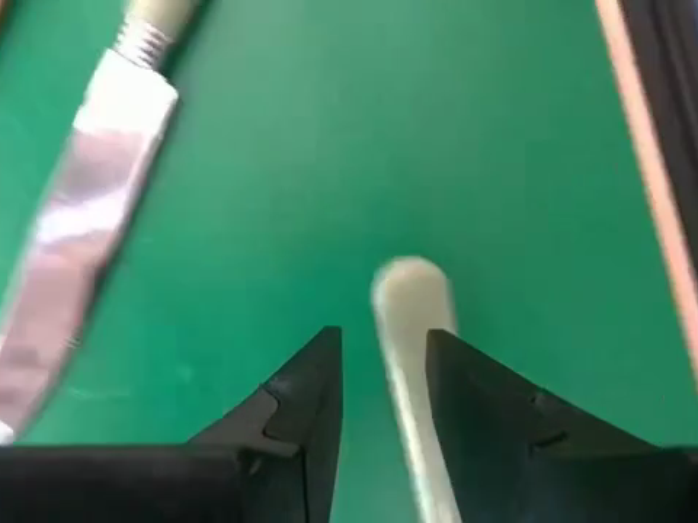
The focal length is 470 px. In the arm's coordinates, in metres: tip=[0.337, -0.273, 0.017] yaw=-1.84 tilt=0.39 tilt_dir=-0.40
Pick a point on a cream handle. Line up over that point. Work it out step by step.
Cream handle: at (410, 314)
Spot straight below the gripper: (375, 338)
Offset right in the image ≈ 0.010 m
Offset up in the image ≈ 0.007 m
Image right, in the arm's axes = (cos(yaw), sin(yaw)) = (cos(-1.84), sin(-1.84)) = (-0.266, -0.964)
Image up, in the arm's axes = (-sin(yaw), cos(yaw)) = (0.964, -0.266)
Move = offset right × image right + offset up × image up = 0.010 × (-0.266, -0.964) + 0.007 × (0.964, -0.266) = (0.004, -0.012) m
Goal = tip + move = (0.337, -0.273) + (0.004, -0.012) = (0.341, -0.285) m
Distance to move = √(0.004² + (-0.012)²) = 0.013 m
Lined up before the move (within 0.02 m)? 0.013 < 0.02, so yes
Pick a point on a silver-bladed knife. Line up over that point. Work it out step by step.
Silver-bladed knife: at (63, 262)
Spot straight below the gripper: (375, 338)
Offset right in the image ≈ -0.084 m
Offset up in the image ≈ 0.020 m
Image right, in the arm's axes = (cos(yaw), sin(yaw)) = (cos(-1.84), sin(-1.84)) = (-0.266, -0.964)
Image up, in the arm's axes = (-sin(yaw), cos(yaw)) = (0.964, -0.266)
Move = offset right × image right + offset up × image up = -0.084 × (-0.266, -0.964) + 0.020 × (0.964, -0.266) = (0.042, 0.076) m
Goal = tip + move = (0.337, -0.273) + (0.042, 0.076) = (0.379, -0.197) m
Distance to move = √(0.042² + 0.076²) = 0.087 m
Lined up before the move (within 0.02 m)? 0.087 ≥ 0.02, so no
